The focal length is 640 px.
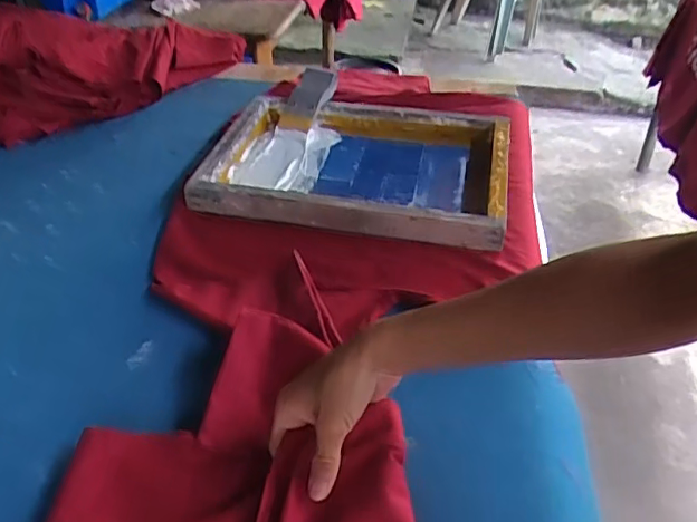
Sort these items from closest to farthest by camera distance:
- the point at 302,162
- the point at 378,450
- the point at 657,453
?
the point at 378,450
the point at 302,162
the point at 657,453

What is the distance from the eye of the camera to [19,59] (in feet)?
3.05

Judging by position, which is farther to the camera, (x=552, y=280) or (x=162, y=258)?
(x=162, y=258)

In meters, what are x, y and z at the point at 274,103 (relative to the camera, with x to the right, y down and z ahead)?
(-0.116, -0.247, 1.002)

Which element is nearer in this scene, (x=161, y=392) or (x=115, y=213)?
(x=161, y=392)

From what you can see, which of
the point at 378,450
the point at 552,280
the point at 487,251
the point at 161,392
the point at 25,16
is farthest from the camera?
the point at 25,16

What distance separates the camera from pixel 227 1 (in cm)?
195.6

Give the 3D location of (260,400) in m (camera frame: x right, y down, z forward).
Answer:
(-0.077, 0.123, 0.560)

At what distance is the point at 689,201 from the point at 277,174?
127.6cm

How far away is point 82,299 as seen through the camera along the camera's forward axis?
69.1 centimetres

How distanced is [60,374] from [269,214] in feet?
0.98

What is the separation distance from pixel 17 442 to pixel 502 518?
41.8 centimetres

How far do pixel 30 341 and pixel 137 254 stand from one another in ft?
0.49

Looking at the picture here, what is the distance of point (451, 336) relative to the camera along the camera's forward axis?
1.545 ft

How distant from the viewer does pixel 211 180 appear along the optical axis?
0.82 m

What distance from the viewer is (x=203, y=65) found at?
1.15m

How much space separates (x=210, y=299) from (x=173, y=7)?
1.48 metres

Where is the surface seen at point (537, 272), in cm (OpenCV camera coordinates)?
(13.2, 0.8, 44.8)

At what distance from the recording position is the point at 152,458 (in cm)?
51.6

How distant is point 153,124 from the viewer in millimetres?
992

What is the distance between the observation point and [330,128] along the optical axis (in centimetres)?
97.6

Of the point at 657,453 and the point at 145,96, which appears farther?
the point at 657,453

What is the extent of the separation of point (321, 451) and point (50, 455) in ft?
0.79
